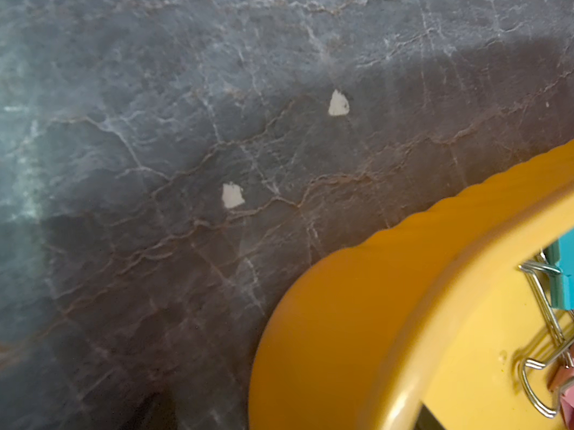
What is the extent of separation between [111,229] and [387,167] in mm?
93

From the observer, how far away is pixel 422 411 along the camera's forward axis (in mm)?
86

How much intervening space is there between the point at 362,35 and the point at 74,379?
130mm

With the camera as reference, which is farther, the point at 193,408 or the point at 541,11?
the point at 541,11

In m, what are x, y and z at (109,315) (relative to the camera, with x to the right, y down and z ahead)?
(-0.045, 0.024, 0.093)

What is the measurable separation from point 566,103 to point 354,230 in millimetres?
148

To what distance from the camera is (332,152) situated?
0.122 meters

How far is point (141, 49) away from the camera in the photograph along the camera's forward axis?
94 mm

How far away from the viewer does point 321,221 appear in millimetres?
121

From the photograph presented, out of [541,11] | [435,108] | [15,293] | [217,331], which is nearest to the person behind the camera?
[15,293]

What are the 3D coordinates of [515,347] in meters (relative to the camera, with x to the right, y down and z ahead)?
(0.101, 0.054, 0.165)

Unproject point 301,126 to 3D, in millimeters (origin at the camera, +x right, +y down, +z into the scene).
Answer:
(5, -27, 117)

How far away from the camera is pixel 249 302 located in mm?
110

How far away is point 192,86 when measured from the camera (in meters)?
0.100

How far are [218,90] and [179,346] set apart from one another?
6.8cm

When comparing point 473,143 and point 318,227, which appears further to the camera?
point 473,143

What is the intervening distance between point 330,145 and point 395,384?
0.272ft

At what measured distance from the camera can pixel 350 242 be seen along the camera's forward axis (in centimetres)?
12.6

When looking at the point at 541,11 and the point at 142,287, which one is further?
the point at 541,11

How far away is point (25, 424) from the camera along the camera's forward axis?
8.5cm

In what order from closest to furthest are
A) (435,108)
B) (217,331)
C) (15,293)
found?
(15,293) < (217,331) < (435,108)

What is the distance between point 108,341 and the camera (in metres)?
0.093

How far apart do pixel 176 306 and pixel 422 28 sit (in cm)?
13.0
